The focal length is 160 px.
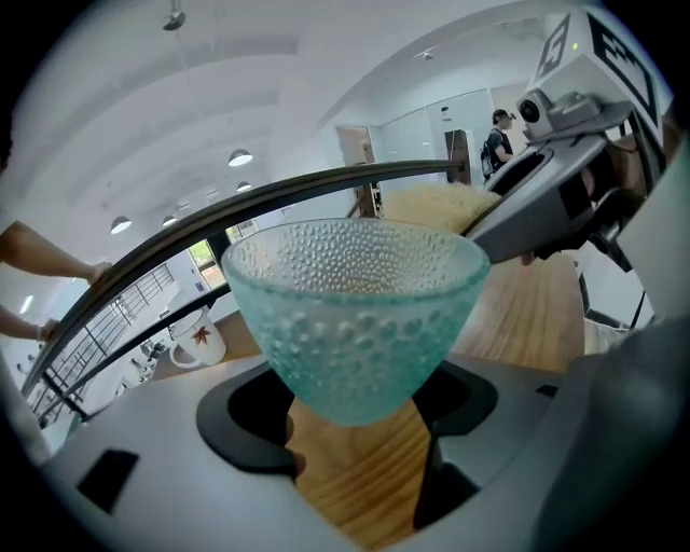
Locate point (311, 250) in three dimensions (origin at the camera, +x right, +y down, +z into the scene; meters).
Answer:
(-0.027, -0.017, 0.122)

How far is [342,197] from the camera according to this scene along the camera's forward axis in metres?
2.28

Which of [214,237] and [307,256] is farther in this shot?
[214,237]

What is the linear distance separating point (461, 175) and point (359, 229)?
1621 mm

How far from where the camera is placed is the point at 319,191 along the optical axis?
1.693 ft

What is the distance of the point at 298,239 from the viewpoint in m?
0.12

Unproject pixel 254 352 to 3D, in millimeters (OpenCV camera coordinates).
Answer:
(-167, 146, 259)

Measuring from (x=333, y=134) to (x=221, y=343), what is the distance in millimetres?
3966

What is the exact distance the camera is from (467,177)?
1137 mm

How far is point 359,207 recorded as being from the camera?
2.46 meters

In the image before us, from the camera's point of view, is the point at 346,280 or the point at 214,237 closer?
the point at 346,280

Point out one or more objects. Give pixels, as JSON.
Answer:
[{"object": "dimpled pale-green glass cup", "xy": [355, 314]}]

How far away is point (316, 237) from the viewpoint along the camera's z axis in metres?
0.12

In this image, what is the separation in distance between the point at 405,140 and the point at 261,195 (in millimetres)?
4259

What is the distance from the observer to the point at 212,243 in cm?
38.2

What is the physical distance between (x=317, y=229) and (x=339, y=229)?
0.055ft

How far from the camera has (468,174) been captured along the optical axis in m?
1.13

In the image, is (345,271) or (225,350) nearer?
(345,271)
